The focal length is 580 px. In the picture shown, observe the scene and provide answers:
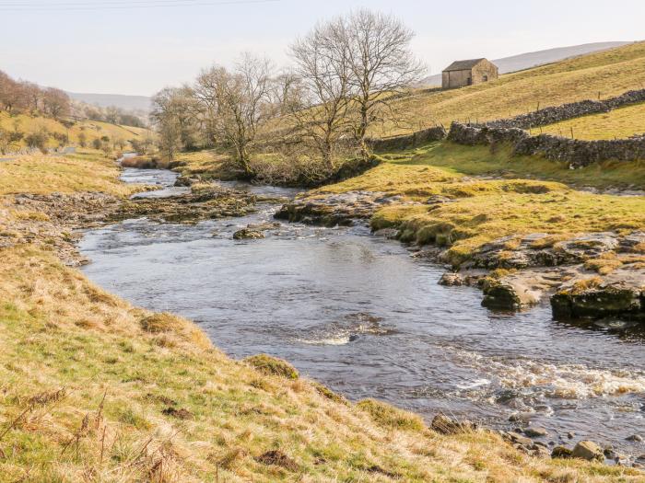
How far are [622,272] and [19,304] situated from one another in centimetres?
1933

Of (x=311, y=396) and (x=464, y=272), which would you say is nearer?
(x=311, y=396)

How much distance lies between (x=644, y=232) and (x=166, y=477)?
24492 mm

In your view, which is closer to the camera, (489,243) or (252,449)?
(252,449)

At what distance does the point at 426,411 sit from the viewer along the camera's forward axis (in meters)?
13.0

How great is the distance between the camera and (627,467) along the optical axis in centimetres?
1002

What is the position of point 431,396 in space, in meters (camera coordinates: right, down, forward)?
(2.60, 3.70, 13.73)

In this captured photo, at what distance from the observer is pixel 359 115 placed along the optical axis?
209 ft

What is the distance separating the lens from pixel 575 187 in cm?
3894

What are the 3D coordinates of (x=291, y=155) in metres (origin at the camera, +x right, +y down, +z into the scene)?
(-3.20, -8.87, 59.78)

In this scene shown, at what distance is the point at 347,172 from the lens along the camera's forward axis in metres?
58.6

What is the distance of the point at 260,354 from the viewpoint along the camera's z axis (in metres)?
15.0

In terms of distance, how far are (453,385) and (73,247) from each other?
84.2ft

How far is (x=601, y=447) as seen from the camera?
36.6 feet

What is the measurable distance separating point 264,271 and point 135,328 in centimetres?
1177

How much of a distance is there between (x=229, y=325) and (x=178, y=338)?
409 centimetres

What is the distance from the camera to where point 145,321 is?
647 inches

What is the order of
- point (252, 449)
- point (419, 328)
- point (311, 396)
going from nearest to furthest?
point (252, 449), point (311, 396), point (419, 328)

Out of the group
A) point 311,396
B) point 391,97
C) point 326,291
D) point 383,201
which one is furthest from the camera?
point 391,97

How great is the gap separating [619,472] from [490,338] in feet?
25.8

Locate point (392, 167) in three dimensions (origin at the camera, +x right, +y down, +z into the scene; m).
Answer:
(6.68, -7.08, 55.44)

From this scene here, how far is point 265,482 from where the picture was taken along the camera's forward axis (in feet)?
24.2

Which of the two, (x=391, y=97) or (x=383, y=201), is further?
(x=391, y=97)
